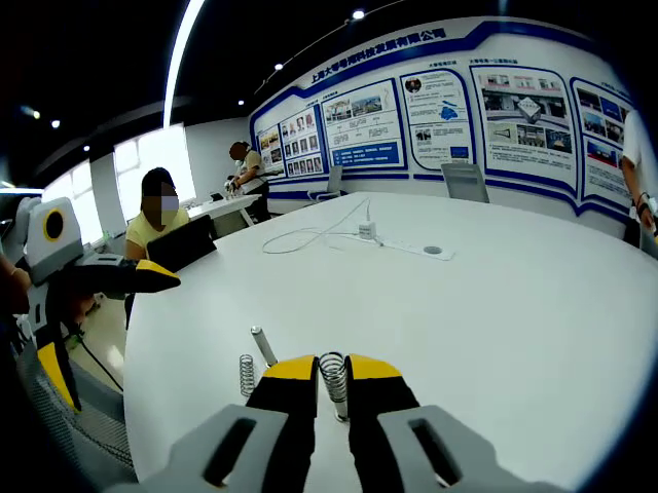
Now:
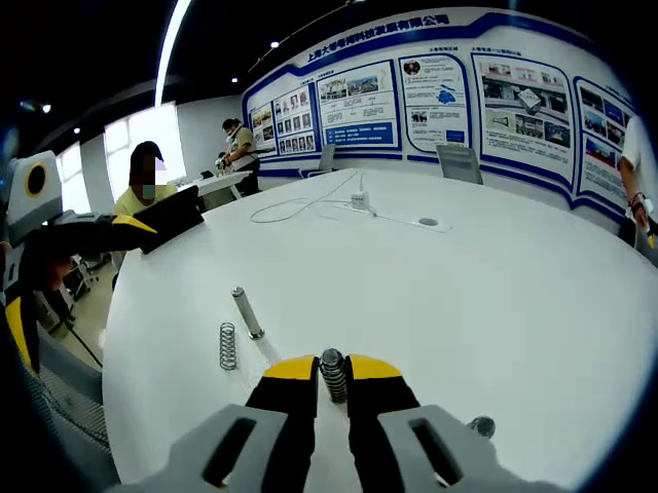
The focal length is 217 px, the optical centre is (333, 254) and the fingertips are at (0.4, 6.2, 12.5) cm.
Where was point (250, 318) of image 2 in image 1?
[267, 353]
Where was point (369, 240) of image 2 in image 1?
[376, 273]
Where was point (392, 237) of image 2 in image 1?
[398, 269]
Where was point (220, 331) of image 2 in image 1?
[240, 362]
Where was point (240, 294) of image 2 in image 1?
[258, 332]
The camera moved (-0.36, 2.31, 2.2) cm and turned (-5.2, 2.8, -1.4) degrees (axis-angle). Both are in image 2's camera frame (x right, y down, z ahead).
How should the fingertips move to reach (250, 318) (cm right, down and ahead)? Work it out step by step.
Same point in image 1: (267, 353)
Lens distortion: too large to triangulate
Estimated depth ≈ 18.4 cm
Right of the camera ≈ -7.7 cm
Down from the camera ≈ 6.0 cm
Offset = (right, down, depth) − fingertips = (-7.7, 6.0, 18.4) − (0.4, 6.2, 12.5) = (-8.1, -0.2, 5.9) cm
Would closing now pinch that exact spot? no
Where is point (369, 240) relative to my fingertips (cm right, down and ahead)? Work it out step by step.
Same point in image 1: (376, 273)
Lens distortion: small
Without the rotation = (376, 273) rotated by (5.2, -2.8, 1.4) degrees = (365, 254)
Shift in y = 254 − 240 = 14 px
Pixels from centre = 254 − 254 = 0 px
Depth = (focal length × move down − pixels from centre × move ahead) / shift = (217 × 2.31 − 0 × 2.2) / 14 = (501.27 − 0) / 14 = 501.27 / 14 = 35.8 cm
Right of the camera ≈ 6.1 cm
Down from the camera ≈ -2.3 cm
Offset = (right, down, depth) − fingertips = (6.1, -2.3, 35.8) − (0.4, 6.2, 12.5) = (5.7, -8.5, 23.3) cm
Would closing now pinch that exact spot? no
